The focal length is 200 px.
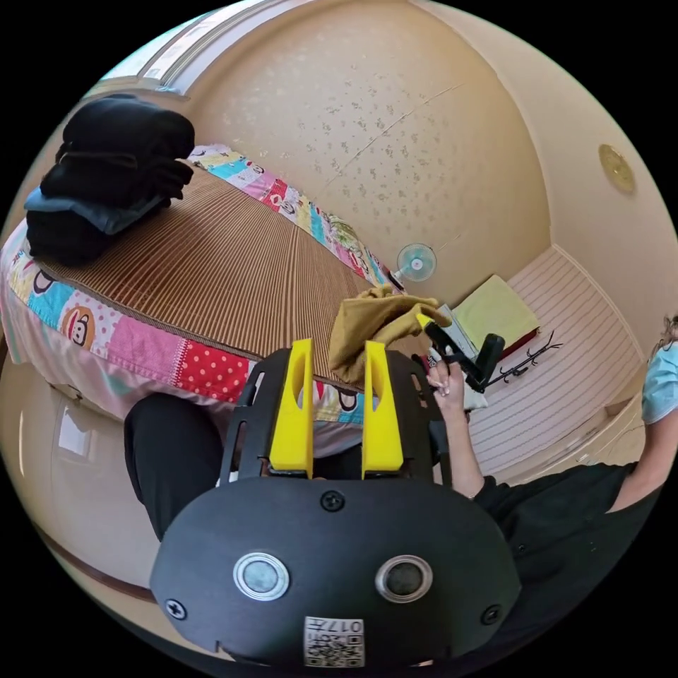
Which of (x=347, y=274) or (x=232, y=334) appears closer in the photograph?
(x=232, y=334)

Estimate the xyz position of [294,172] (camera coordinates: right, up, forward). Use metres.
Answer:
(-0.481, 1.748, 1.537)

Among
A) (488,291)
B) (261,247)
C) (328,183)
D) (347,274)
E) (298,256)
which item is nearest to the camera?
(261,247)

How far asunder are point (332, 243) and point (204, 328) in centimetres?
146.2

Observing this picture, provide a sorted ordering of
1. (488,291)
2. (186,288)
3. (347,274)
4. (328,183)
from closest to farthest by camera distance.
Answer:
(186,288), (347,274), (328,183), (488,291)

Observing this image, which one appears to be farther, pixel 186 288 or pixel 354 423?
pixel 354 423

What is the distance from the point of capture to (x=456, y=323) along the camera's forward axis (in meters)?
2.92

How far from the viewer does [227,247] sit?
1.932 feet

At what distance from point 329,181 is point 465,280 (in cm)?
261.4

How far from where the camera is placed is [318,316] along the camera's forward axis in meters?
0.77

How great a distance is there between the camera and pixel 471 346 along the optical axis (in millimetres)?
2722

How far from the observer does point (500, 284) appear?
8.789 feet

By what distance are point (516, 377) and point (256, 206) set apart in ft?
12.66

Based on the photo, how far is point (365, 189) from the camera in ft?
5.83

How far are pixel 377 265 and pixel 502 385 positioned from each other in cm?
275.8

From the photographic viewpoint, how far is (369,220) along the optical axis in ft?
6.79

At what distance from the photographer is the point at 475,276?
2849mm

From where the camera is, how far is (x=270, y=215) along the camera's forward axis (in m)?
0.98

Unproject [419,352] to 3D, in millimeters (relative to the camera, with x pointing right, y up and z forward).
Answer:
(608, -51, 1515)

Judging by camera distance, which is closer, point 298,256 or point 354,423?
point 354,423

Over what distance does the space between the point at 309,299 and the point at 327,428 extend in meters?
0.50

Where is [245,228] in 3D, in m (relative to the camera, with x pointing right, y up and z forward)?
(-0.426, 0.514, 0.729)

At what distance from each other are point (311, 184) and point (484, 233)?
2.48 m
